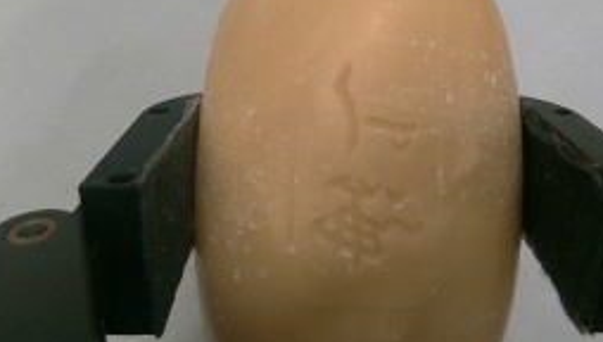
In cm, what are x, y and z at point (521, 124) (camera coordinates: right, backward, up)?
(4.2, -9.6, 0.9)

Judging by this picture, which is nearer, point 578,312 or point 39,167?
point 578,312

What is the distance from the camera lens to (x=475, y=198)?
0.278ft

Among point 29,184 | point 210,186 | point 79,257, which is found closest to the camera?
point 79,257

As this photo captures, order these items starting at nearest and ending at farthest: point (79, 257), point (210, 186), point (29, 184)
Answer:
point (79, 257), point (210, 186), point (29, 184)

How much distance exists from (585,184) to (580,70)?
10.3 cm

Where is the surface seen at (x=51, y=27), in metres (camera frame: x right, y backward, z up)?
(-0.078, -0.161, 0.045)

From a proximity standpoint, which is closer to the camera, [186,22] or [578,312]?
[578,312]

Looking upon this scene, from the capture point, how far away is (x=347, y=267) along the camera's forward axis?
0.081 m

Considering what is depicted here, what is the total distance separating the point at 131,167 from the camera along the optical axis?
77mm

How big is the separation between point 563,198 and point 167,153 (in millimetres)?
65

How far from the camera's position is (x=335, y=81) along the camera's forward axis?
8.2cm

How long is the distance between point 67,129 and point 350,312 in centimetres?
11.5

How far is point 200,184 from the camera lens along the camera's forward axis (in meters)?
0.093

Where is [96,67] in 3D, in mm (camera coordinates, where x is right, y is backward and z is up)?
(-63, -160, 32)

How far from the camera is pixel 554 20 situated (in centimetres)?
16.4

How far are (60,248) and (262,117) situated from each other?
35 millimetres

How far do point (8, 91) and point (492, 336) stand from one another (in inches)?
5.92

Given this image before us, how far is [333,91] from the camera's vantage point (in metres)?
0.082

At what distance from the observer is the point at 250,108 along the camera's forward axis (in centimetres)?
8.7

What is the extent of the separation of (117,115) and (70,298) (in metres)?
0.105

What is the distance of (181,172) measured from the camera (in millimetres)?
90
